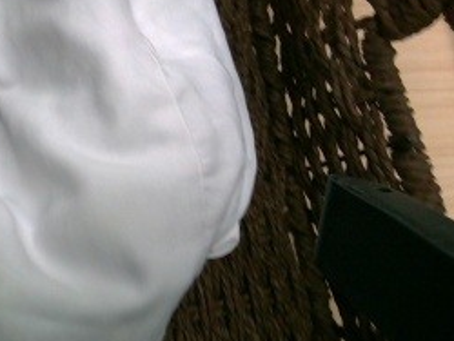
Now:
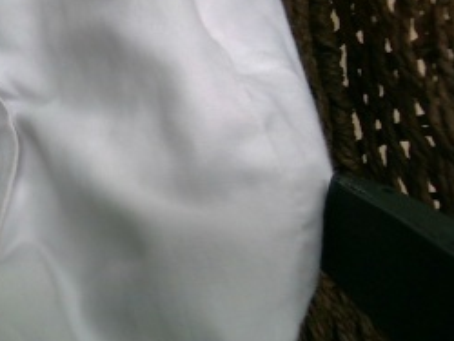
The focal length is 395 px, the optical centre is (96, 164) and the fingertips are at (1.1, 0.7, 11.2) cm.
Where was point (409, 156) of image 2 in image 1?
[324, 127]
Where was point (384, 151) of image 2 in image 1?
[308, 125]
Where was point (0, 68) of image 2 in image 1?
out of view
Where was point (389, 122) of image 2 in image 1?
[309, 99]
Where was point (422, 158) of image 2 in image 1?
[331, 127]
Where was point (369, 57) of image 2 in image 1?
[294, 44]
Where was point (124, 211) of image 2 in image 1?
[65, 165]
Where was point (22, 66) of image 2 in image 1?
out of view
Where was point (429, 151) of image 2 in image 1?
[336, 121]
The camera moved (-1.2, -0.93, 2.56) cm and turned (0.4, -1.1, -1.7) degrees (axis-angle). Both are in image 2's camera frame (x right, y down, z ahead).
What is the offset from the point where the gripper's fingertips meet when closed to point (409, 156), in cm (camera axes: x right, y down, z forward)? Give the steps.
In image 1: (324, 127)
Lens distortion: small
Without the rotation = (324, 127) rotated by (-0.4, 1.1, 1.7) degrees = (335, 136)
Disparity in x = 335 - 409 = -74 px
Pixels from centre = 335 - 96 = 239 px
Depth = (focal length * move right - pixels from centre * move ahead) / disparity = (395 * (-1.2) - 239 * 2.56) / (-74) = (-474 - 611.84) / (-74) = -1085.84 / (-74) = 14.7 cm
Right of the camera ~ 11.8 cm
Down from the camera ~ -0.3 cm
From the fingertips = (right, down, depth) - fingertips = (11.8, -0.3, 14.7) - (1.1, 0.7, 11.2) = (10.7, -1.0, 3.5) cm
Is that point where the fingertips would close? no
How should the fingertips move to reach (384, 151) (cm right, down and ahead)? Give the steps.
In image 1: (308, 125)
Lens distortion: small
Without the rotation = (308, 125) rotated by (-0.4, 1.1, 1.7) degrees = (319, 134)
Disparity in x = 319 - 384 = -65 px
Pixels from centre = 319 - 96 = 223 px
Depth = (focal length * move right - pixels from centre * move ahead) / disparity = (395 * (-1.2) - 223 * 2.56) / (-65) = (-474 - 570.88) / (-65) = -1044.88 / (-65) = 16.1 cm
Right of the camera = (x - centre x) * depth / focal length = (384 - 96) * 16.1 / 395 = 11.7 cm
Down from the camera = (y - centre y) * depth / focal length = (151 - 164) * 16.1 / 395 = -0.5 cm
From the fingertips = (right, down, depth) - fingertips = (11.7, -0.5, 16.1) - (1.1, 0.7, 11.2) = (10.6, -1.2, 4.9) cm
Is that point where the fingertips would close? no
